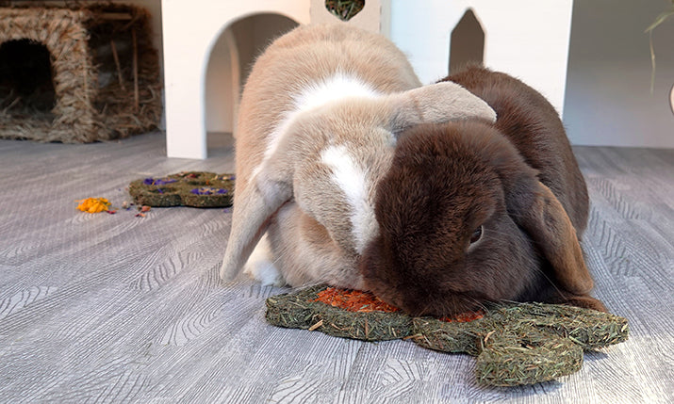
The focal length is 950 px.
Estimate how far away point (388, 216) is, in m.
0.631
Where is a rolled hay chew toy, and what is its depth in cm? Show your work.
Location: (478, 335)
Opposite edges: (269, 310), (622, 341)
Apparent size = √((622 - 269)² + (341 - 310)²) = 354 px
Physical size ≈ 24.3 cm
Depth = focal length · physical size / apparent size = 950 · 24.3 / 354 = 65.2 cm
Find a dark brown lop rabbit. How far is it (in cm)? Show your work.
Location: (483, 209)
Opposite edges: (409, 311), (552, 107)
Apparent size = √((552 - 409)² + (311 - 107)²) = 249 px
Physical size ≈ 16.9 cm
Depth = focal length · physical size / apparent size = 950 · 16.9 / 249 = 64.5 cm
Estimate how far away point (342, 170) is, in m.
0.674
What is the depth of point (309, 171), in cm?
69.1
